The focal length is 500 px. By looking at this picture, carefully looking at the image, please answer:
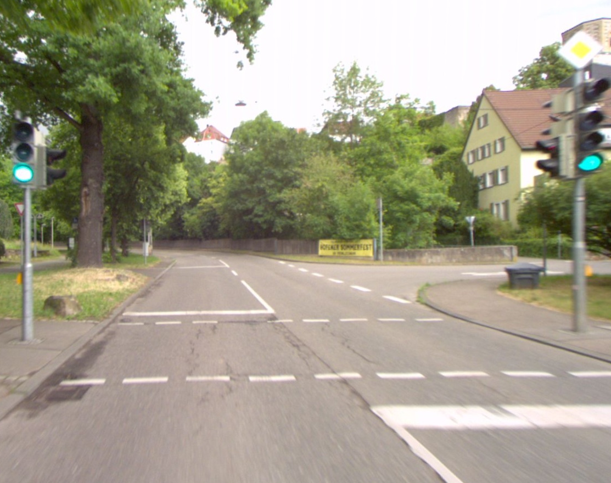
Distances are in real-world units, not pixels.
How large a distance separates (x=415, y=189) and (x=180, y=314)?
1010 inches

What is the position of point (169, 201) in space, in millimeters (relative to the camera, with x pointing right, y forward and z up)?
(-7502, 26173, 2202)

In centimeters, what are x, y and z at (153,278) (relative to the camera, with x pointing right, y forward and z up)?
(-679, 2099, -161)

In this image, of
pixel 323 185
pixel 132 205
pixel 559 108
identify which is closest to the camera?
pixel 559 108

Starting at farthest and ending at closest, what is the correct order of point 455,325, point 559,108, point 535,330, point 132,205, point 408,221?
1. point 408,221
2. point 132,205
3. point 455,325
4. point 535,330
5. point 559,108

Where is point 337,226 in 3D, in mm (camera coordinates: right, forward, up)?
(1679, 33719, 930)

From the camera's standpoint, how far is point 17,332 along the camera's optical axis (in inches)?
315

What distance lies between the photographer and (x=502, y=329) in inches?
391

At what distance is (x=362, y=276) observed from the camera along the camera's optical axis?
23.2 m

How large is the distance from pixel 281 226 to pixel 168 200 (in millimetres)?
15093

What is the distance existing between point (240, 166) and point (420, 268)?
2005 cm

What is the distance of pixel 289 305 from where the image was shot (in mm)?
13266

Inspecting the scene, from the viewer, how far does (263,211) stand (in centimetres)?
4186

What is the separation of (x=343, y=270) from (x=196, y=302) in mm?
13717

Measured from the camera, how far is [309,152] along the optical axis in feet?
145

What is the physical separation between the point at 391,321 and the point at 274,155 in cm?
3541

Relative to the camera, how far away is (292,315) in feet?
38.3

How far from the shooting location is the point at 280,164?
144 ft

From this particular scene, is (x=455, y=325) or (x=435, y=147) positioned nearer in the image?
(x=455, y=325)

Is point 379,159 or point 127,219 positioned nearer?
point 127,219

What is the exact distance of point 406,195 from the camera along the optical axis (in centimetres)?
3467

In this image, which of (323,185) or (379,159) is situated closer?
(323,185)

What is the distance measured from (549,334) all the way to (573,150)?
3.03m
